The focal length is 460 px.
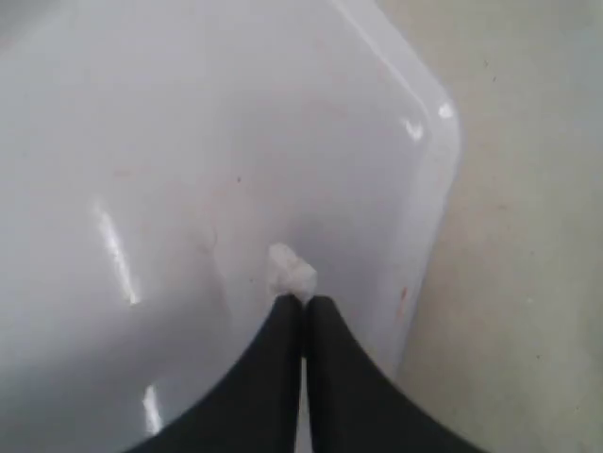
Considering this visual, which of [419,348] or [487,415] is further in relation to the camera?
[487,415]

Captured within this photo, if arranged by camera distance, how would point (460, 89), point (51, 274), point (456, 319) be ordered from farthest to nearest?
point (460, 89)
point (456, 319)
point (51, 274)

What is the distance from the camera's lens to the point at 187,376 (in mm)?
144

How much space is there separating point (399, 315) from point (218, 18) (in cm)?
14.3

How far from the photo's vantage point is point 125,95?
14.8cm

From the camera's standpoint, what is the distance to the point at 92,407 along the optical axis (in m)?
0.13

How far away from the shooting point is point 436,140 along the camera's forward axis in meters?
0.25

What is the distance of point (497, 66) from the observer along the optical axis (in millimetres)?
324

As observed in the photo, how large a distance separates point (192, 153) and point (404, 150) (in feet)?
0.39

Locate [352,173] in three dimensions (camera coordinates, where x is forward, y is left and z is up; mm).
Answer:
(208, -23, 24)

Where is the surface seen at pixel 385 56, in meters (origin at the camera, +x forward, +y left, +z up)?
(0.239, -0.044, 0.089)

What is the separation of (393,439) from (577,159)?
0.39 meters

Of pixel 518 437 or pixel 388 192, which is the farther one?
pixel 518 437

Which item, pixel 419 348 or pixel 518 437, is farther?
pixel 518 437

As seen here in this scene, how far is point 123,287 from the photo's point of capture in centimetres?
13.6

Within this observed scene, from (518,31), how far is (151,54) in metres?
0.31

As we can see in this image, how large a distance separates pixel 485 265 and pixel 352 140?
115mm

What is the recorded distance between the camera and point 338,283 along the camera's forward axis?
0.19 meters

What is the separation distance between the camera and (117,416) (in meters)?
0.13

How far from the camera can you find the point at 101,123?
14.1 cm

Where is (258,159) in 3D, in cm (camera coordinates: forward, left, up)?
(17.6, 1.7, 2.6)

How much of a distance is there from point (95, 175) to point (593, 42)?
0.51 meters

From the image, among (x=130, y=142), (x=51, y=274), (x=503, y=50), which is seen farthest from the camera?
(x=503, y=50)
